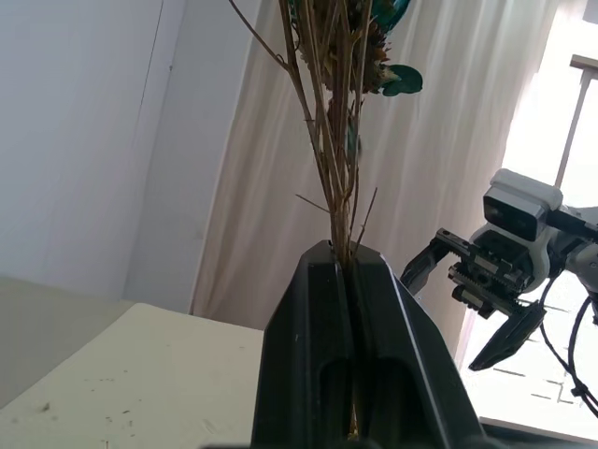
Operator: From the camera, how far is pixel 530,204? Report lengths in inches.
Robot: 9.8in.
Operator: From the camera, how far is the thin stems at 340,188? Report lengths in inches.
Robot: 3.3in.
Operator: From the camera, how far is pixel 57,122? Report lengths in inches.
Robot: 33.0in.
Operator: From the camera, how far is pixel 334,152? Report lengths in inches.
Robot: 3.4in.
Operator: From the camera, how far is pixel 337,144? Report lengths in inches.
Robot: 3.5in.
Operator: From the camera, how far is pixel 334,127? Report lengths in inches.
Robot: 3.5in.
